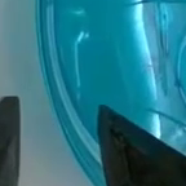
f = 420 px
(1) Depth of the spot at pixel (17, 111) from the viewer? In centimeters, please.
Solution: Approximately 9.7 centimeters
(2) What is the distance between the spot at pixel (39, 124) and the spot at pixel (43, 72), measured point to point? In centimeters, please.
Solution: Approximately 1.7 centimeters
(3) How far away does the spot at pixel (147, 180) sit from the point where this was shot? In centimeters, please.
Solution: Approximately 7.9 centimeters
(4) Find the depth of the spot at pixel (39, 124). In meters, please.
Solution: Approximately 0.136 meters
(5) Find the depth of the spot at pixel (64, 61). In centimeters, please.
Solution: Approximately 14.1 centimeters
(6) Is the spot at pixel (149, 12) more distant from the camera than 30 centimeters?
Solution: No
